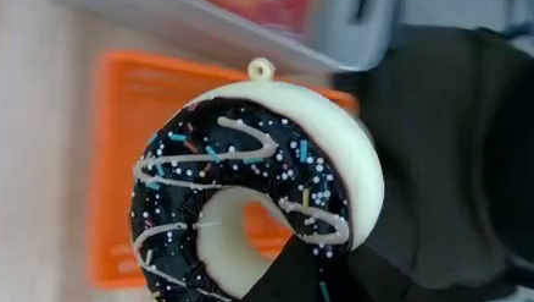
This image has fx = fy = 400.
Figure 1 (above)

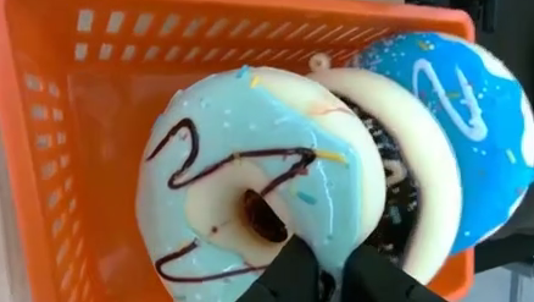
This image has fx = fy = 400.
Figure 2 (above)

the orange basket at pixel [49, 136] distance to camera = 104mm.
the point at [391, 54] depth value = 131mm.
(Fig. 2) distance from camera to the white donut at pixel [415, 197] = 104mm.
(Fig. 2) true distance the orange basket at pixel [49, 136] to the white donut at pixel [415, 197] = 97mm.
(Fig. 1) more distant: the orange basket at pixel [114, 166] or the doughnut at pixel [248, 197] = The orange basket.
